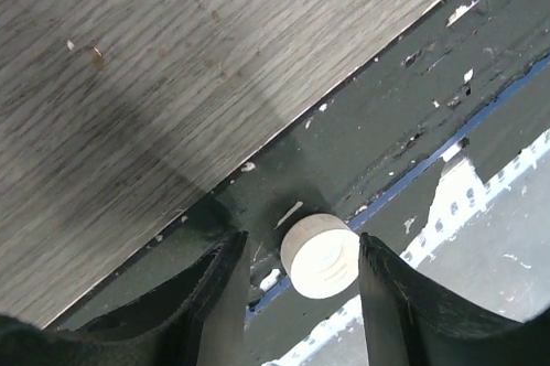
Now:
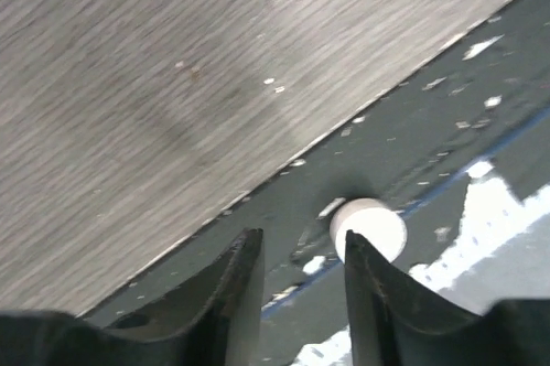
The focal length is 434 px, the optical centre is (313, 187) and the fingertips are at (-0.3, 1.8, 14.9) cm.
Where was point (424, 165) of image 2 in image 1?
[395, 153]
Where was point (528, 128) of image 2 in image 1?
[501, 102]
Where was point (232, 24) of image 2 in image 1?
out of view
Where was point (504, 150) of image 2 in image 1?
[476, 128]
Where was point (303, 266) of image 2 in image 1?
[260, 281]
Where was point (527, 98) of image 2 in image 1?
[503, 69]
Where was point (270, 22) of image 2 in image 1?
out of view
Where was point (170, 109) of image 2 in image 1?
[63, 112]
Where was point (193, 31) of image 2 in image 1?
out of view
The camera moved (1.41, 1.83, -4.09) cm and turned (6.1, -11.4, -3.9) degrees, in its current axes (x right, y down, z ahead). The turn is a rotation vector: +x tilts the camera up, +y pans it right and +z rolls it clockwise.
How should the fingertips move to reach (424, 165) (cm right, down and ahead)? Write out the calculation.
In image 1: (395, 153)
Lens distortion: small
Corrected for the turn = (395, 153) rotated by (-6.1, 11.4, 3.9) degrees = (490, 208)
Shift in x = 490 − 424 = 66 px
Pixels from centre = 490 − 313 = 177 px
Depth = (focal length × move right − pixels from centre × move ahead) / shift = (434 × 1.41 − 177 × (-4.09)) / 66 = (611.94 − (-723.93)) / 66 = 1335.87 / 66 = 20.2 cm
Right of the camera = (x − centre x) × depth / focal length = (424 − 313) × 20.2 / 434 = 5.2 cm
Down from the camera = (y − centre y) × depth / focal length = (165 − 187) × 20.2 / 434 = -1.0 cm
Offset = (right, down, depth) − fingertips = (5.2, -1.0, 20.2) − (-0.3, 1.8, 14.9) = (5.5, -2.8, 5.3) cm
Is that point where the fingertips would close? no
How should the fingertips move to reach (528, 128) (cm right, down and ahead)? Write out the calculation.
In image 1: (501, 102)
Lens distortion: small
Corrected for the turn = (501, 102) rotated by (-6.1, 11.4, 3.9) degrees = (616, 160)
Shift in x = 616 − 528 = 88 px
Pixels from centre = 616 − 313 = 303 px
Depth = (focal length × move right − pixels from centre × move ahead) / shift = (434 × 1.41 − 303 × (-4.09)) / 88 = (611.94 − (-1239.27)) / 88 = 1851.21 / 88 = 21.0 cm
Right of the camera = (x − centre x) × depth / focal length = (528 − 313) × 21.0 / 434 = 10.4 cm
Down from the camera = (y − centre y) × depth / focal length = (128 − 187) × 21.0 / 434 = -2.9 cm
Offset = (right, down, depth) − fingertips = (10.4, -2.9, 21.0) − (-0.3, 1.8, 14.9) = (10.7, -4.7, 6.1) cm
Is that point where the fingertips would close? no
